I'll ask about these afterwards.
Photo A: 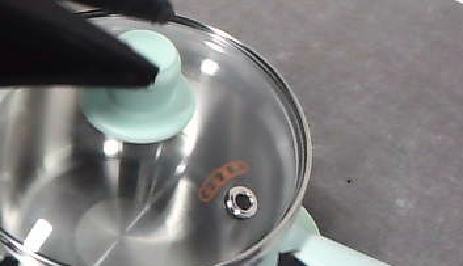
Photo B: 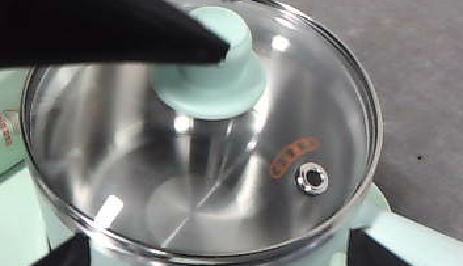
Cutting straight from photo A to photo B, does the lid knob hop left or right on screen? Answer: right
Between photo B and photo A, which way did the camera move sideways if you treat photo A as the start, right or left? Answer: left
